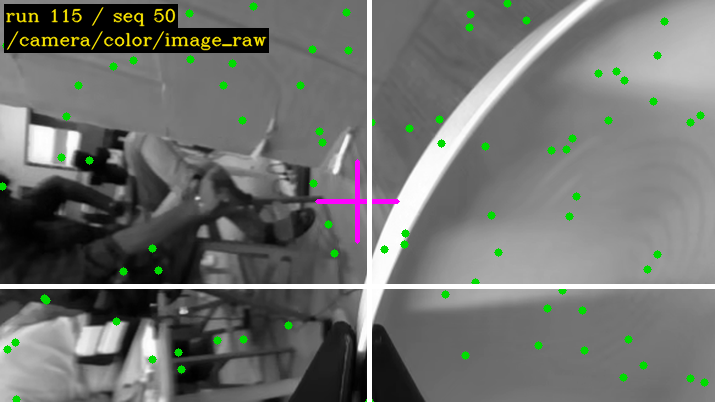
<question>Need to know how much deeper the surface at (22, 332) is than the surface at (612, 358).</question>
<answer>137.7 centimeters</answer>
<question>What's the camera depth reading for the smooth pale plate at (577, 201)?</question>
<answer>12.1 centimeters</answer>
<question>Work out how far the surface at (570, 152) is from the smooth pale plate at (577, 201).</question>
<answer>1.8 centimeters</answer>
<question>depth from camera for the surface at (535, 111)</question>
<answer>10.0 centimeters</answer>
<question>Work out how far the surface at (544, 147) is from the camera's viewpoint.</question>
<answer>10.8 centimeters</answer>
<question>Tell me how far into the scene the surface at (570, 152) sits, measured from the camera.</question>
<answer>11.2 centimeters</answer>
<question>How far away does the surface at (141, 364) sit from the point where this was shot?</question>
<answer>132.8 centimeters</answer>
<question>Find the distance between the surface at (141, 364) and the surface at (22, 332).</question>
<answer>60.3 centimeters</answer>
